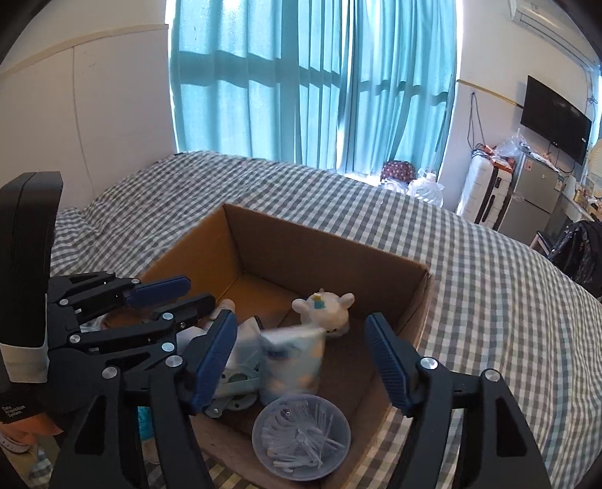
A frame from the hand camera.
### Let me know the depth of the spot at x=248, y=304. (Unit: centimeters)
Maybe 27.5 cm.

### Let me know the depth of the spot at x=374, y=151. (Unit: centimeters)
Maybe 198.6 cm.

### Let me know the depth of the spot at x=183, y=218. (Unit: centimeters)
Maybe 41.1 cm.

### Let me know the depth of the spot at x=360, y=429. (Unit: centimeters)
Maybe 11.5 cm.

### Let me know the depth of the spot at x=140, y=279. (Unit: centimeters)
Maybe 17.5 cm.

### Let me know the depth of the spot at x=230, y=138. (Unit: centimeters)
Maybe 99.0 cm.

